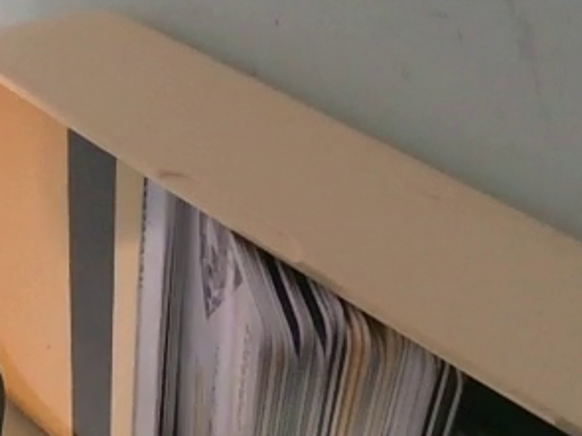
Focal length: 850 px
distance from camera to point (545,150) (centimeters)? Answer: ~13.3 centimeters
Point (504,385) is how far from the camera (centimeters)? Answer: ~10.1 centimeters
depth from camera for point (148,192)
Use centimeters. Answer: ~13.7 centimeters
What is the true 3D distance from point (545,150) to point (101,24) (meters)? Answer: ~0.085 meters
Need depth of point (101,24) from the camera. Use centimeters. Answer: ~16.3 centimeters
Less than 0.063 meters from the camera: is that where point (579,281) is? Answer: no
